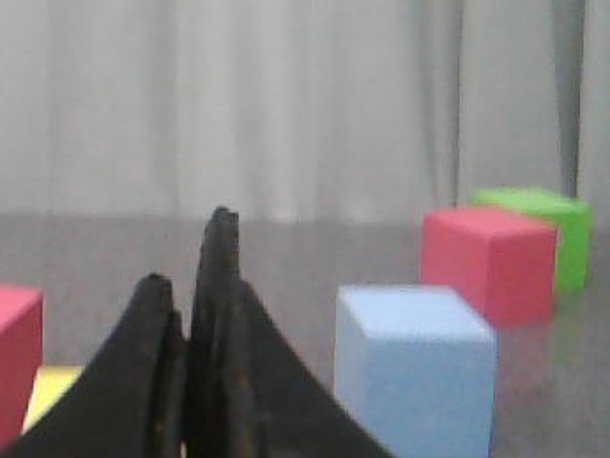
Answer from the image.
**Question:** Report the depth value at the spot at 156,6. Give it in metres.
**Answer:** 0.756 m

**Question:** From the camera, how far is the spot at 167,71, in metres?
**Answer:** 0.774 m

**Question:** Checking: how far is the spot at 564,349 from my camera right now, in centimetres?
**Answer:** 55.9 cm

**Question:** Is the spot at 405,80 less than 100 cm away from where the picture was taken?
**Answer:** Yes

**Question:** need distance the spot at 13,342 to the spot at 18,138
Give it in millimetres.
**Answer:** 430 mm

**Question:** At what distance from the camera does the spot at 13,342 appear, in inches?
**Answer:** 15.1 in

